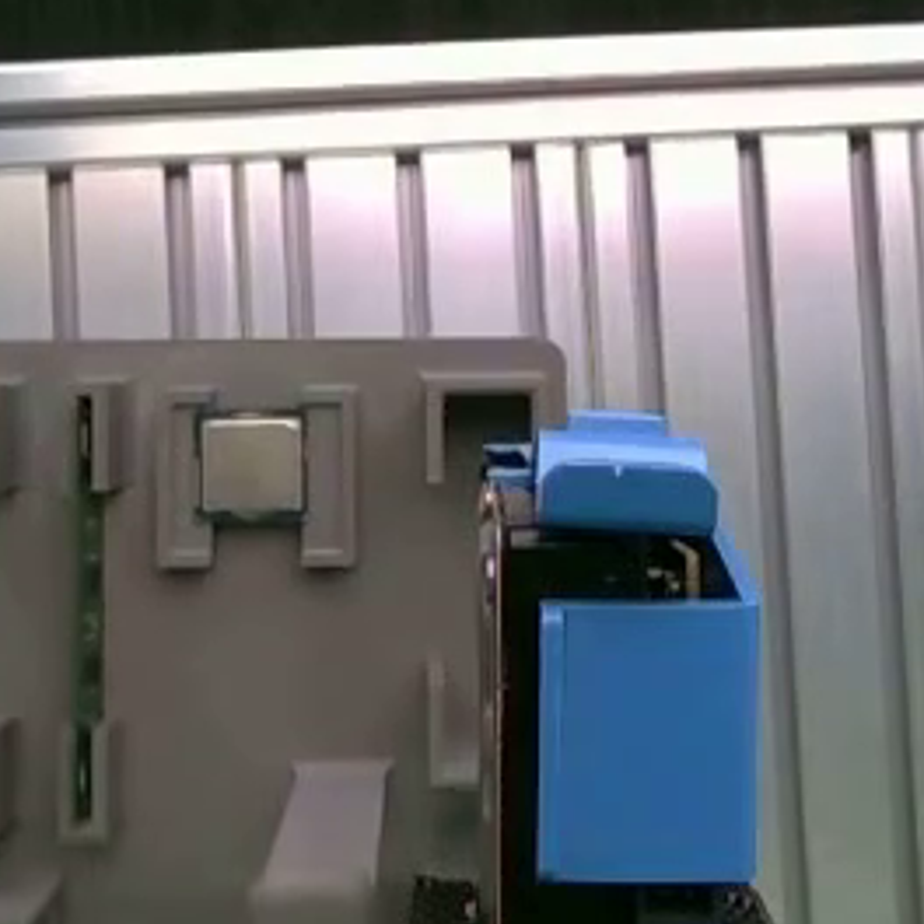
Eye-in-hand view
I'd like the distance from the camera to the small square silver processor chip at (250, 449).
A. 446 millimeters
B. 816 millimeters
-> A
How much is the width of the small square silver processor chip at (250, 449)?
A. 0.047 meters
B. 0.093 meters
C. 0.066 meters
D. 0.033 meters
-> D
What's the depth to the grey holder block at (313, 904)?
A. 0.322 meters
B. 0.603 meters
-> A
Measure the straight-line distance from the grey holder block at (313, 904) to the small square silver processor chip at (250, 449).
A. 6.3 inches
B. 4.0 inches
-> A
